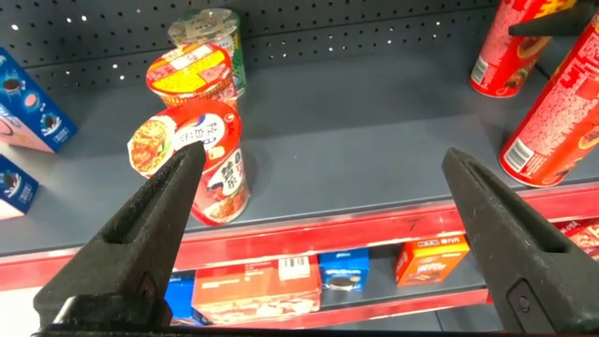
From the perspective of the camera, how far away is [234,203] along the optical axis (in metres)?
0.31

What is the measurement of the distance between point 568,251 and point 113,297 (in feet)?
0.35

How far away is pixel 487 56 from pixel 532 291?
42.4 centimetres

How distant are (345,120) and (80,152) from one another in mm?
373

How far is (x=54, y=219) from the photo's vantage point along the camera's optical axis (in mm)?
354

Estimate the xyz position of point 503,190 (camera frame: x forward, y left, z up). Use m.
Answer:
(0.094, -0.062, -0.006)

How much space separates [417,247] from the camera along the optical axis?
1.859 feet

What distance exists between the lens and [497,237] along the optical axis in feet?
0.29

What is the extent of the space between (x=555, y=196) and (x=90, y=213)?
533 mm

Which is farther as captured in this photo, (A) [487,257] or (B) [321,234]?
(B) [321,234]

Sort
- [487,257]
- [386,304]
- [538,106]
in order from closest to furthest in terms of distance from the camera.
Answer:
[487,257] → [538,106] → [386,304]

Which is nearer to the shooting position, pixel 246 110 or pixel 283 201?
pixel 283 201

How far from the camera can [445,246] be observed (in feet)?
1.84

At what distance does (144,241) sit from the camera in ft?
0.26

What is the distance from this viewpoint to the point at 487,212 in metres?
0.09

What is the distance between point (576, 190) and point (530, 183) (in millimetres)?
54

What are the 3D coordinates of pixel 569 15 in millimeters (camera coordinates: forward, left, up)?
(304, -264, 155)

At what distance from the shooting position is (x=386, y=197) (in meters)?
0.34

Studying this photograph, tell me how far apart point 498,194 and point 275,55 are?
46.1cm

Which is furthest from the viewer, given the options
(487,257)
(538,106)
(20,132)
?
(20,132)

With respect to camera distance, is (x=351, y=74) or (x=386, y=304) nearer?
(x=351, y=74)

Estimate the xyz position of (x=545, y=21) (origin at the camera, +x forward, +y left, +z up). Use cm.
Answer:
(32.0, -25.4, 15.7)

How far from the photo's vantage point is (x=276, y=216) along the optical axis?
1.090 ft
